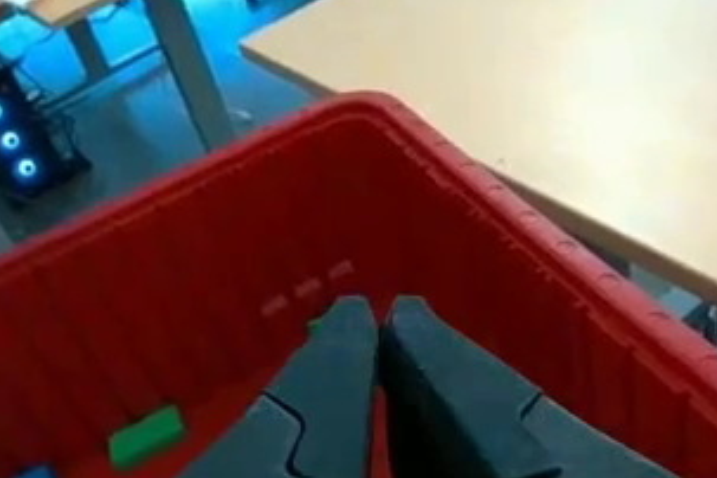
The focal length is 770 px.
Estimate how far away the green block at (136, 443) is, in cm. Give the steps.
True span: about 5.6 cm
Edge pixels: (111, 456), (181, 421)
Span in the image = sqrt((181 - 111)^2 + (456 - 421)^2) = 78 px
Depth = focal length * true span / span in the image = 770 * 5.6 / 78 = 55.3 cm
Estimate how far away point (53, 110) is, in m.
2.842
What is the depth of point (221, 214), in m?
0.531
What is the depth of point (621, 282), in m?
0.364
